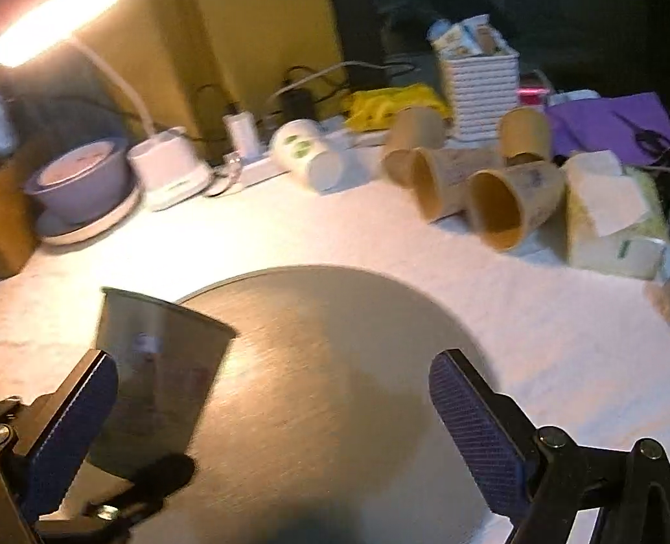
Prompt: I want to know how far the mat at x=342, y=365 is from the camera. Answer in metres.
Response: 0.278 m

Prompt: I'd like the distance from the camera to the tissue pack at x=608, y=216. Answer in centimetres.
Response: 26.8 cm

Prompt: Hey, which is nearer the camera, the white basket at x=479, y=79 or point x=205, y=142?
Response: The white basket at x=479, y=79

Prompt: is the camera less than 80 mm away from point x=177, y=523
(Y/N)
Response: N

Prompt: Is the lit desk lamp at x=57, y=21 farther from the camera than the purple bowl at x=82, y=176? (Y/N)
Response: N

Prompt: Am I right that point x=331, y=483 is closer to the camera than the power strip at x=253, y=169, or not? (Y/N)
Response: Y

